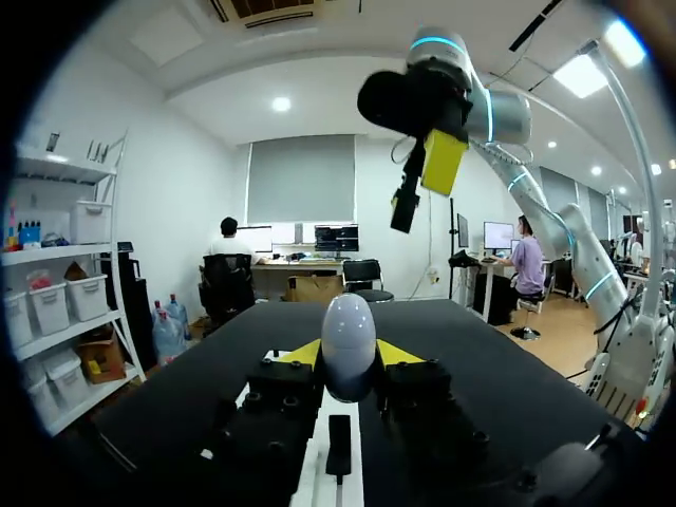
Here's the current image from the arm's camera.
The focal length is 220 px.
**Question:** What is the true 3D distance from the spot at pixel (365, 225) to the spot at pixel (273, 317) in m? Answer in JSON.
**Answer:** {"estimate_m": 2.48}

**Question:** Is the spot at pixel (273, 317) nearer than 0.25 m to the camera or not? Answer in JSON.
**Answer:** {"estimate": false}

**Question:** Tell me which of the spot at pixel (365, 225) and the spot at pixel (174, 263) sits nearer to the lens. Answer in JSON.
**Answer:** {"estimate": "spot at pixel (174, 263)"}

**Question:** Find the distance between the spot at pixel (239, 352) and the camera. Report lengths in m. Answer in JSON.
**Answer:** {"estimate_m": 0.37}

